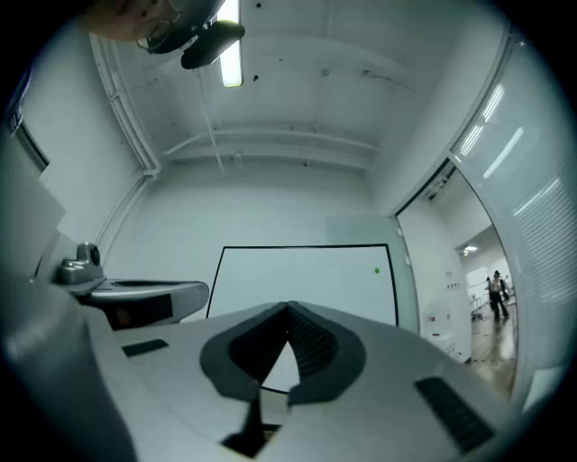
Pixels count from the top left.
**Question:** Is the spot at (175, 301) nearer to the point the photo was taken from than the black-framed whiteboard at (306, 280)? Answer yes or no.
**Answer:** yes

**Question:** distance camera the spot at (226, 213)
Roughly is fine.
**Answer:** 5 feet

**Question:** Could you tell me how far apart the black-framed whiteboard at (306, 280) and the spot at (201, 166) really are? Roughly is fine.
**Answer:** 9 feet

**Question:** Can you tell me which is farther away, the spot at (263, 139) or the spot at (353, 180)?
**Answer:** the spot at (353, 180)

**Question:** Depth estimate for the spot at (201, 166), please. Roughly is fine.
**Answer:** 7 feet

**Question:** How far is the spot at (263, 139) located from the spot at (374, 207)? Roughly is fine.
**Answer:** 7 feet

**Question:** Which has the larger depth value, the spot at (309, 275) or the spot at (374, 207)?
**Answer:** the spot at (374, 207)

